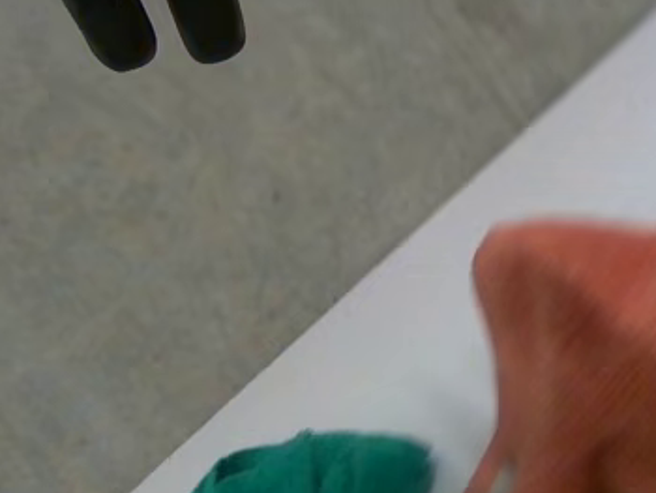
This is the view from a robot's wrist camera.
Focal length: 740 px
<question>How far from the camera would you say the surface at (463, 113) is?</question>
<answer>Maybe 62.1 centimetres.</answer>
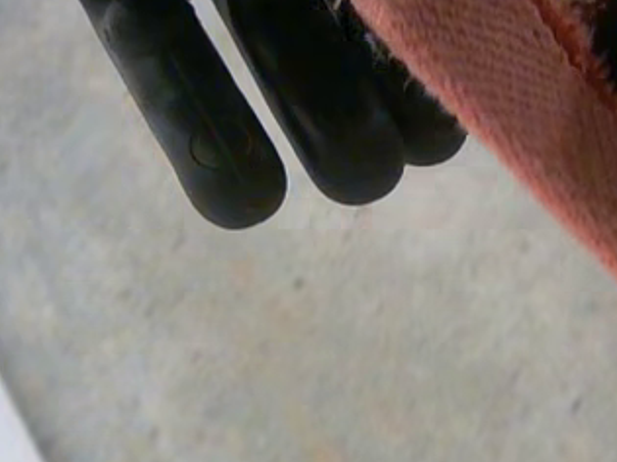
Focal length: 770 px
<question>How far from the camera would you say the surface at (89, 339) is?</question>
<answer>Maybe 82.1 centimetres.</answer>
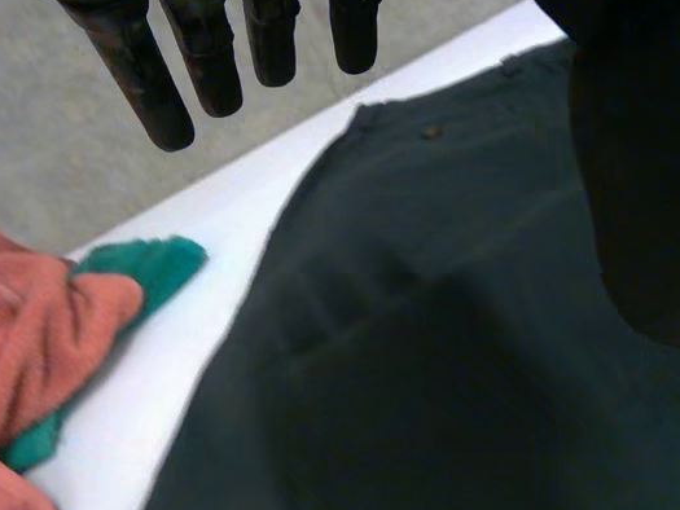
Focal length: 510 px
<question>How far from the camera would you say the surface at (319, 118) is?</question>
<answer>Maybe 69.8 centimetres.</answer>
